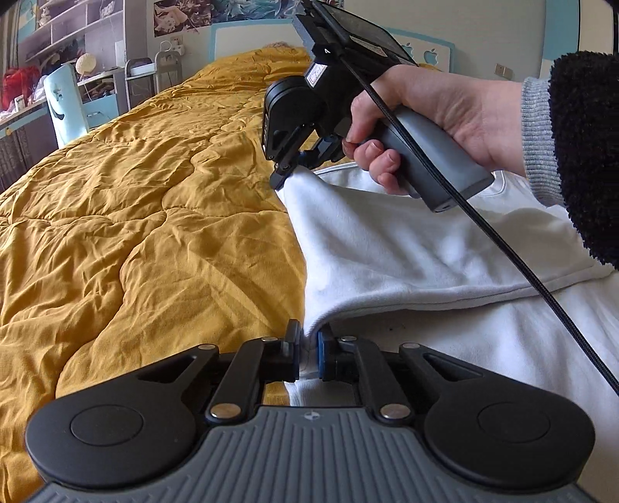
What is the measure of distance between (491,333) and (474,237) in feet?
0.37

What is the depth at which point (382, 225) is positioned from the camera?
23.4 centimetres

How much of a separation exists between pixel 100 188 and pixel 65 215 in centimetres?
6.1

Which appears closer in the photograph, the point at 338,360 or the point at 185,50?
the point at 338,360

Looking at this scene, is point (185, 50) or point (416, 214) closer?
point (416, 214)

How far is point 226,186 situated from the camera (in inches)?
11.71

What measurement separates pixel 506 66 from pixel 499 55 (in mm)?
102

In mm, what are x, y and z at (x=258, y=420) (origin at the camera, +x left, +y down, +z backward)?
(12, 36, -57)

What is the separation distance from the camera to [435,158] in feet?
0.49

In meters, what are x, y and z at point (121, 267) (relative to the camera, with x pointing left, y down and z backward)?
(0.159, 0.007, -0.205)

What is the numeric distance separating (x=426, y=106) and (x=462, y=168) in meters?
0.04

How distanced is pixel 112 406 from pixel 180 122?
75.9 centimetres

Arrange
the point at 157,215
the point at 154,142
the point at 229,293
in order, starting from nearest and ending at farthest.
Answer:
the point at 229,293, the point at 157,215, the point at 154,142

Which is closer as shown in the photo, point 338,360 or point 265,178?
point 338,360

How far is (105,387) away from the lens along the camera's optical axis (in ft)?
0.19

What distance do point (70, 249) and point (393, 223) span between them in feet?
0.99

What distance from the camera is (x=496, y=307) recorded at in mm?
170

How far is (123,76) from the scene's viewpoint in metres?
1.16

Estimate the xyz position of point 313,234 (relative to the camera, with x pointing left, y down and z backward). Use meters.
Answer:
(-0.001, -0.017, -0.207)

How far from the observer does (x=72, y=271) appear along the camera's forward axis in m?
0.19

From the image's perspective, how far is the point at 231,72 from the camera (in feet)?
3.65

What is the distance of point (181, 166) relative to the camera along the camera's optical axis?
0.35 metres

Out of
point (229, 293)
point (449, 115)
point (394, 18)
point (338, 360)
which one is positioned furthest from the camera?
point (394, 18)
